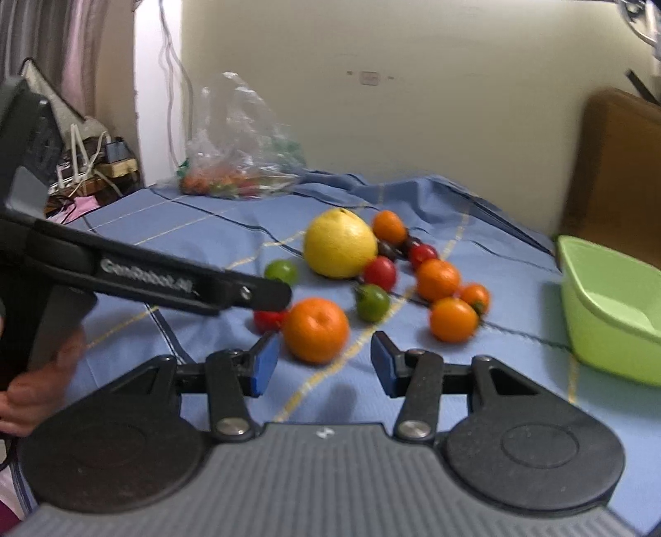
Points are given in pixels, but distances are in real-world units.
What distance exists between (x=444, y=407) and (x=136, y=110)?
881 mm

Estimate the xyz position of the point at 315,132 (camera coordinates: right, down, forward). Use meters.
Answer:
(-0.012, -0.250, 0.543)

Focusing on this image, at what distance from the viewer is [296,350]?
0.18 meters

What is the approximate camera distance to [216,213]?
1.489 feet

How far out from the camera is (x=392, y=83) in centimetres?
42.2

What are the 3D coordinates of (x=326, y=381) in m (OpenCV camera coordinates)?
(0.003, 0.071, 0.180)

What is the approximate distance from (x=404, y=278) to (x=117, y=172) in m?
0.76

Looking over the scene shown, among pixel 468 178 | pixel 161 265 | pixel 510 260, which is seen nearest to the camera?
pixel 161 265

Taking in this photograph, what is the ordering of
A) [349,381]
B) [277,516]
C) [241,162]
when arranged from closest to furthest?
[277,516] → [349,381] → [241,162]

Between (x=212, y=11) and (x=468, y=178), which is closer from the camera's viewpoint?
(x=468, y=178)

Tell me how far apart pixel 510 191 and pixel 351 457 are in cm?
46.7

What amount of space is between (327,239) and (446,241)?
0.18 metres

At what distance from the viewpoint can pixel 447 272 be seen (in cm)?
23.0

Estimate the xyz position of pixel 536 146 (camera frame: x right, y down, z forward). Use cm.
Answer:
(30.7, -17.1, 33.9)

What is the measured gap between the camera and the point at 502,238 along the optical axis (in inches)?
13.96

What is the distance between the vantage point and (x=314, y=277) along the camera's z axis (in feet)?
0.94

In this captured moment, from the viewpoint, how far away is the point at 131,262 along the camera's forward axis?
108 millimetres

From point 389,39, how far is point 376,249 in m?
0.37

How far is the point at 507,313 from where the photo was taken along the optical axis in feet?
0.75

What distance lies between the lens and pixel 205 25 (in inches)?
21.70

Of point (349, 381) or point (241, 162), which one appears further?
point (241, 162)

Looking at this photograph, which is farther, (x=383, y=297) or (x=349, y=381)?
(x=383, y=297)

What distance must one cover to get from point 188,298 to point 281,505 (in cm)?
10.8
